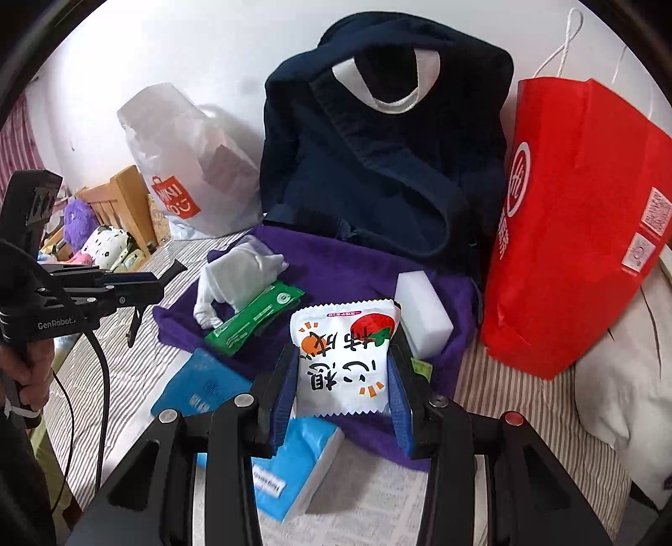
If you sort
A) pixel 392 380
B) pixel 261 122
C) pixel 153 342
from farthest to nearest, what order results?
pixel 261 122
pixel 153 342
pixel 392 380

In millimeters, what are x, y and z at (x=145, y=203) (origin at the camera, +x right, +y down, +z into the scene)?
(-727, -308, 724)

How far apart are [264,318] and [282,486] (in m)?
0.19

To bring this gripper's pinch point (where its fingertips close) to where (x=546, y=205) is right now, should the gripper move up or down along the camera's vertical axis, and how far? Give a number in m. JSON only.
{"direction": "up", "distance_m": 0.095}

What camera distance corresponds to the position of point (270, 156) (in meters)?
0.39

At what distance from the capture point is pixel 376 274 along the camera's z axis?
0.33 m

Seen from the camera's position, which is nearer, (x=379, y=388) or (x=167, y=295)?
(x=379, y=388)

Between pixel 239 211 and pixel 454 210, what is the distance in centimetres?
36.6

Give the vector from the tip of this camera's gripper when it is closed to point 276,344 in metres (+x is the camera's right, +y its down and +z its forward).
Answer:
(-0.073, 0.029, 0.149)

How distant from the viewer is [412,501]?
0.16 m

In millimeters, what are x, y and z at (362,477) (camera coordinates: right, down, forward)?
(18, 164, 178)

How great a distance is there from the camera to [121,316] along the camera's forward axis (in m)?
0.33

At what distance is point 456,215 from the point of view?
22.8 centimetres

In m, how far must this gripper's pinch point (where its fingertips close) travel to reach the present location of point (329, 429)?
0.07

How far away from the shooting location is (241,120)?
424 millimetres

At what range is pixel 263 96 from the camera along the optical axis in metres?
0.38

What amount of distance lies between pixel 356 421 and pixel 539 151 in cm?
26.7

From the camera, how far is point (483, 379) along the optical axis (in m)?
0.23

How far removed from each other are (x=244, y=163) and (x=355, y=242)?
26.2 centimetres

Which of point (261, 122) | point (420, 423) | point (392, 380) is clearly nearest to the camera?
point (420, 423)

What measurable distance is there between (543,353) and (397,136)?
0.932 ft

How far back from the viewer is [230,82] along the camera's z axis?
0.37m

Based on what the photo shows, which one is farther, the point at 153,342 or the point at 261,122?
the point at 261,122

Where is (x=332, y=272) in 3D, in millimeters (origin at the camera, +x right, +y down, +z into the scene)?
(-12, -19, 350)

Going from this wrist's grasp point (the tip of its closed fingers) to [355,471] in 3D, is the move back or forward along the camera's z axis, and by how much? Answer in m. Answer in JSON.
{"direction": "forward", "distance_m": 0.054}

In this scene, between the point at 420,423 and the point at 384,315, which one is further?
the point at 384,315

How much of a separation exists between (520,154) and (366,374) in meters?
0.27
